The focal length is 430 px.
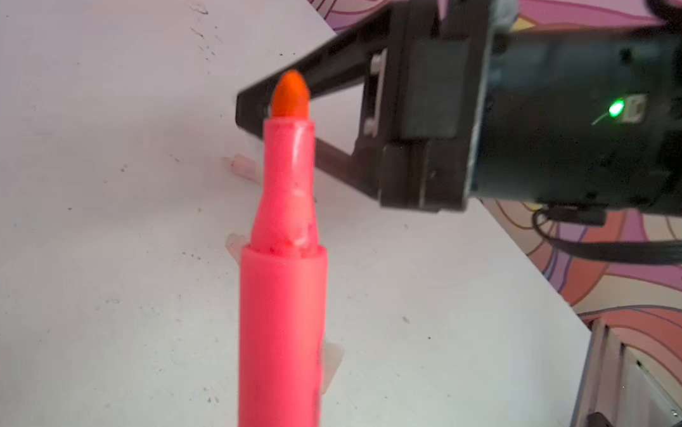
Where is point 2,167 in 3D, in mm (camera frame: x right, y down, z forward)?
(-214, -28, 238)

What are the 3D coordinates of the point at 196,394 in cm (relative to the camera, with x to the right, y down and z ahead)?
(-8.6, 10.0, 23.3)

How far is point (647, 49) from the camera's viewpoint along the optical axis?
0.154m

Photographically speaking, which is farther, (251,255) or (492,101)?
(492,101)

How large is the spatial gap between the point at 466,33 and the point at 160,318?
21.4 cm

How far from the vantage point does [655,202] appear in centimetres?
16.1

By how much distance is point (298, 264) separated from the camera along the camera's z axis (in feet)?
0.217

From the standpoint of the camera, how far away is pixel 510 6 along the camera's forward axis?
0.536 feet

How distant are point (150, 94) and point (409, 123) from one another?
30.1 cm

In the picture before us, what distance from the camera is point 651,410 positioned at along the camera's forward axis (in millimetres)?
579

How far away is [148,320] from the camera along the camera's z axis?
0.791 ft

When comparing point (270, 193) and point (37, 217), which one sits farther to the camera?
point (37, 217)

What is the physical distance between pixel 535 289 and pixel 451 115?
1.670 feet

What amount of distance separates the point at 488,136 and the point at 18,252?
0.244 metres

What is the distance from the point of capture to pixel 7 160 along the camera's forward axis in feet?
0.797

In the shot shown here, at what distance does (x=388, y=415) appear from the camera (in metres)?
0.315

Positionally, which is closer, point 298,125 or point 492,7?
point 298,125
